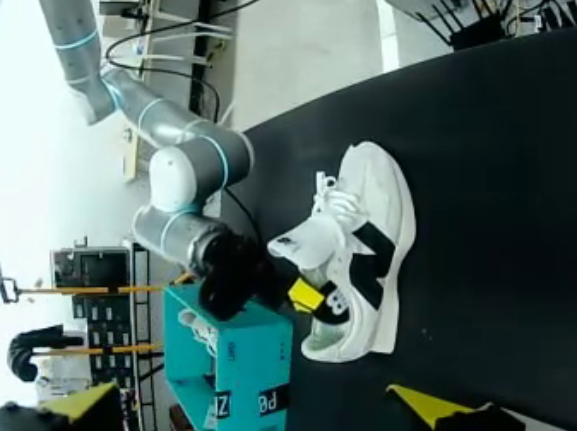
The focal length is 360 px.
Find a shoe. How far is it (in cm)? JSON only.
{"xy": [348, 248], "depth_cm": 42.0}
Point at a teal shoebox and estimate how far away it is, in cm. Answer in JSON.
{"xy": [233, 392], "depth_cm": 63.2}
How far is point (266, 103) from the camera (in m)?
2.280
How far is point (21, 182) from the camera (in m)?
2.767
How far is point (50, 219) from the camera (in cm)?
294.1
